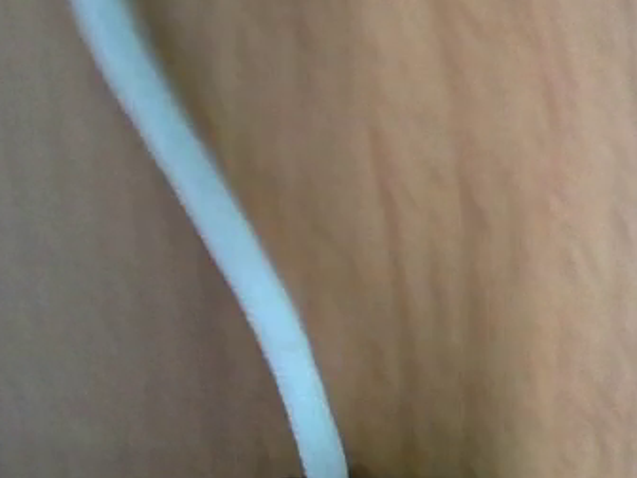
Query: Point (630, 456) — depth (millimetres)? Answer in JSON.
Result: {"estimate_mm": 84}
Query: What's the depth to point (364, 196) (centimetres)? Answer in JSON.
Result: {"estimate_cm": 8.2}
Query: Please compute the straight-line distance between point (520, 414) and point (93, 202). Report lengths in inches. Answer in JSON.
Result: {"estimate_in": 2.2}
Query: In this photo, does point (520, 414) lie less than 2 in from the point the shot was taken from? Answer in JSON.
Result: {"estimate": false}
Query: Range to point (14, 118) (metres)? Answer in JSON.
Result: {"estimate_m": 0.089}
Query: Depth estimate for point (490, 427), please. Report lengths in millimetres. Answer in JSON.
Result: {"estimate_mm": 87}
